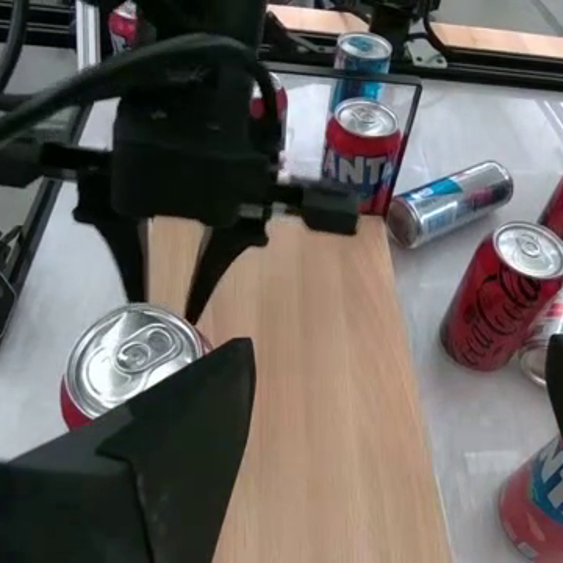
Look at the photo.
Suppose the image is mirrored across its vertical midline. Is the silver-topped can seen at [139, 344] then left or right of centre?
Right.
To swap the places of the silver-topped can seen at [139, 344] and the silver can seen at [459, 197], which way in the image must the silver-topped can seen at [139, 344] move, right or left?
Right.
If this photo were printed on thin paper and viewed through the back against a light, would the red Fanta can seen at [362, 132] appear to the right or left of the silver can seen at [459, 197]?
Right.
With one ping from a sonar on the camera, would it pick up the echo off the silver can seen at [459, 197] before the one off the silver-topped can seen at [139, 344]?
No.
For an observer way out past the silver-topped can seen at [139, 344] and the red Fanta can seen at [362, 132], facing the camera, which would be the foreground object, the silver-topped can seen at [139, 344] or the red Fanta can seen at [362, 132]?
The red Fanta can.
